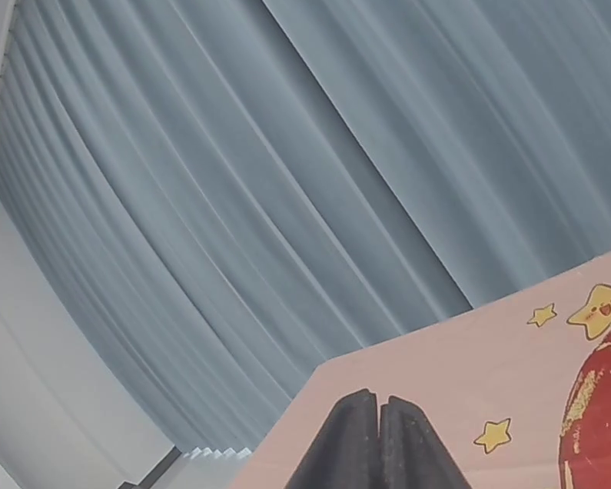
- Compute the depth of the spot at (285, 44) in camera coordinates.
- 40.0 in.
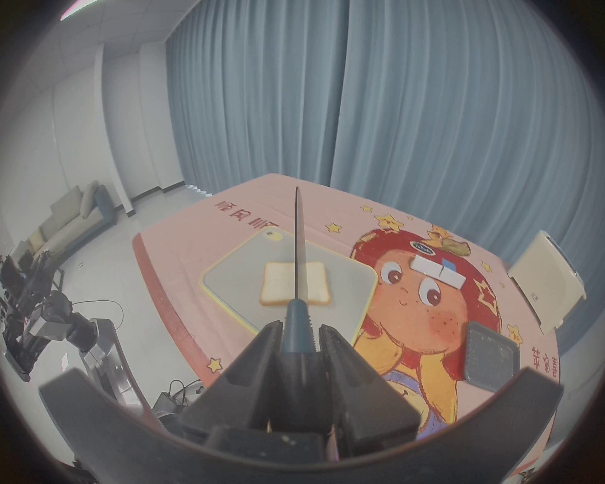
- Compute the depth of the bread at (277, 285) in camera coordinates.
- 9.3 in.
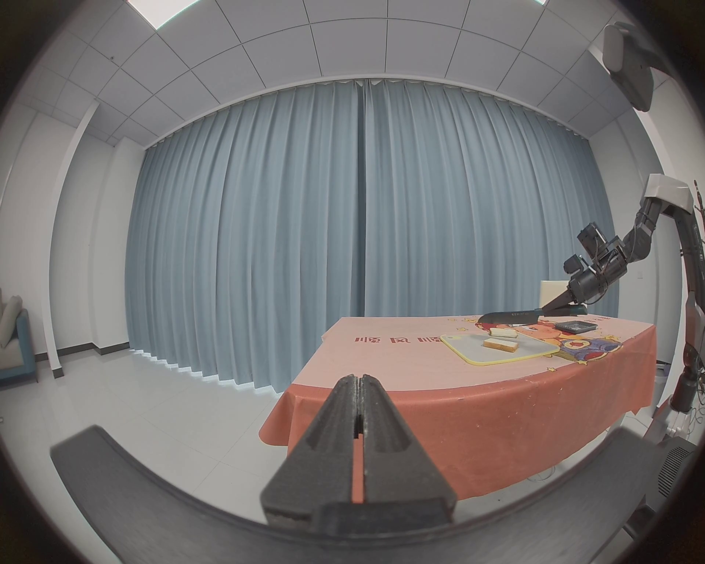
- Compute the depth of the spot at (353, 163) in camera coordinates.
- 50.3 in.
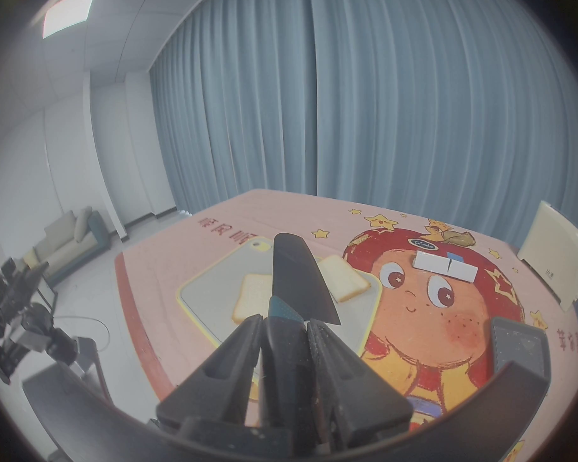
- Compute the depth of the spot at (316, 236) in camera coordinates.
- 13.4 in.
